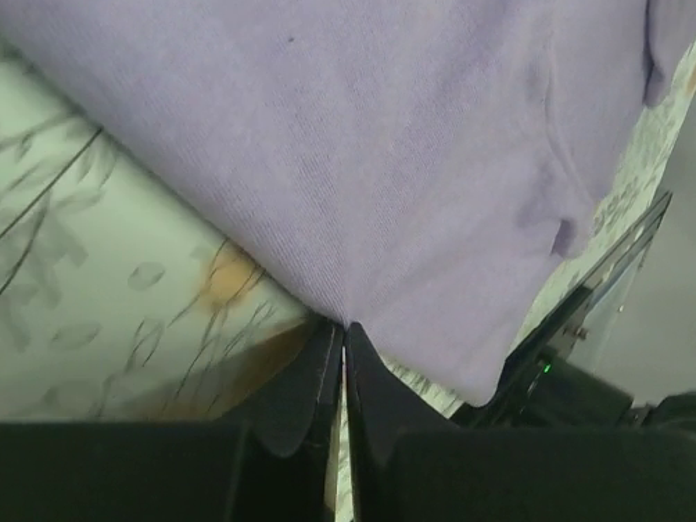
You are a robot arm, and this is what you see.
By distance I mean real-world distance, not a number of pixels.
What distance is there between the point at <541, 96> and the point at <287, 212>?
=> 11.3 centimeters
What distance is there between the point at <501, 288> and the point at <429, 370>?
=> 5.0 centimeters
What distance is there between the point at <368, 155> and the point at <232, 205>?
=> 4.0 centimeters
What distance is the point at <287, 212> from the camera at?
=> 11.1 centimeters
Is the point at <429, 370> further back in the scene than the point at <232, 205>?
=> yes
